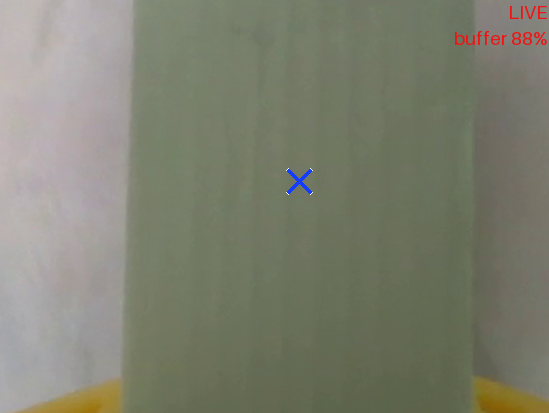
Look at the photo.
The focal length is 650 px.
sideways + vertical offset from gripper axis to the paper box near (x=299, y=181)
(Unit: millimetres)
Right: 1 mm and up: 39 mm.
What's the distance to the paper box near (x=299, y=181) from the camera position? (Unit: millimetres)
Roughly 72 mm.
